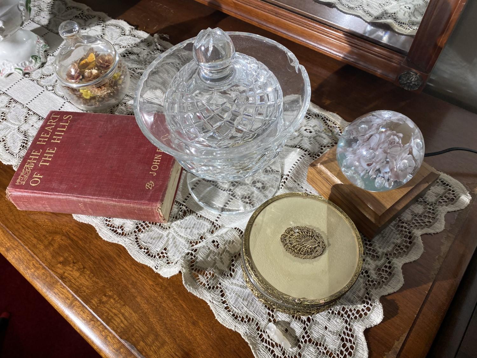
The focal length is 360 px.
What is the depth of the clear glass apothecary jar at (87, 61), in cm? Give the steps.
Edges: (77, 23), (77, 107)
Actual size ≈ 12.7 cm
Size in the image = 107 - 23 = 84 px
Distance from the camera = focal length × actual size / size in the image = 360 × 12.7 / 84 = 54.4 cm
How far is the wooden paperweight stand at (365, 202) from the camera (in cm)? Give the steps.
Edges: (333, 146), (403, 211)
Actual size ≈ 11.7 cm
Size in the image = √((403 - 333)² + (211 - 146)²) = 96 px
Distance from the camera = focal length × actual size / size in the image = 360 × 11.7 / 96 = 43.9 cm
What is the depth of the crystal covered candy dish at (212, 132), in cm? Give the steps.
Edges: (221, 29), (221, 213)
Actual size ≈ 21.6 cm
Size in the image = 213 - 29 = 184 px
Distance from the camera = focal length × actual size / size in the image = 360 × 21.6 / 184 = 42.3 cm
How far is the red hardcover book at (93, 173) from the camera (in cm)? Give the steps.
Edges: (22, 158), (180, 173)
Actual size ≈ 20.5 cm
Size in the image = √((180 - 22)² + (173 - 158)²) = 159 px
Distance from the camera = focal length × actual size / size in the image = 360 × 20.5 / 159 = 46.4 cm
